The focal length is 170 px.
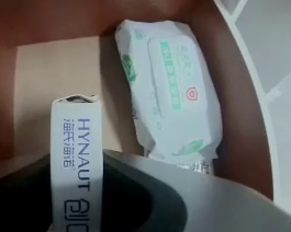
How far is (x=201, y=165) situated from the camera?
0.22 meters

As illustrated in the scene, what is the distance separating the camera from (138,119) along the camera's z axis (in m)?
0.18

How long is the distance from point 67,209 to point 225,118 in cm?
19.8

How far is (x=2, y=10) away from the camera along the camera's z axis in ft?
0.34

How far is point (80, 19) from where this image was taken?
0.16m

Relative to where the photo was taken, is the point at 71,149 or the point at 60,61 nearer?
the point at 71,149

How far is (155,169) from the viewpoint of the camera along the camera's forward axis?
0.303 feet

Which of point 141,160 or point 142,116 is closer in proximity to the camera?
point 141,160

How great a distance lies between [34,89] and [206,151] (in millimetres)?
227

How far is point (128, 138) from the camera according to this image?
206mm

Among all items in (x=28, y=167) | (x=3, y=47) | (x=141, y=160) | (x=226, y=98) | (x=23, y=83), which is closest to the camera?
(x=28, y=167)

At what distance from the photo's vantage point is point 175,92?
193mm

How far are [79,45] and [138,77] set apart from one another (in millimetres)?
94

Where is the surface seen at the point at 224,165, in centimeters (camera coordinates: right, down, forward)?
(10.3, 6.6, 22.8)

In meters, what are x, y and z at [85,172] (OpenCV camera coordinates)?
(-0.031, 0.033, 0.090)

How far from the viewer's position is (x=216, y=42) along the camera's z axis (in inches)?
7.72

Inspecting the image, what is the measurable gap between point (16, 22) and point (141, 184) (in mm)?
201
